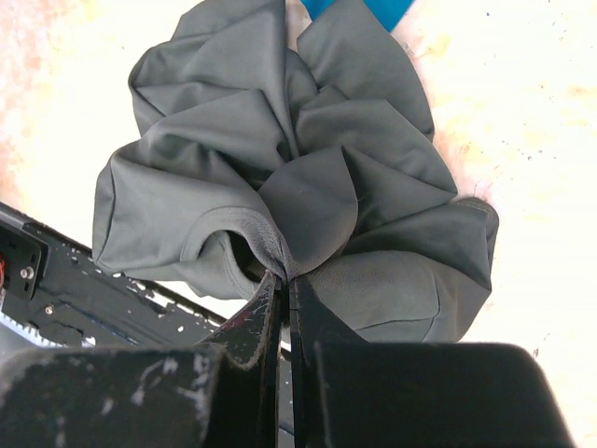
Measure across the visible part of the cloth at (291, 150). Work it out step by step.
Real size ≈ 27.3 cm
Opposite edges: (135, 110), (456, 193)
Size in the image = √((456 - 135)² + (193 - 110)²) = 332 px
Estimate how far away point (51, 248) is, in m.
0.412
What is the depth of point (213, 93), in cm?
29.7
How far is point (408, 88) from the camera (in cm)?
26.9
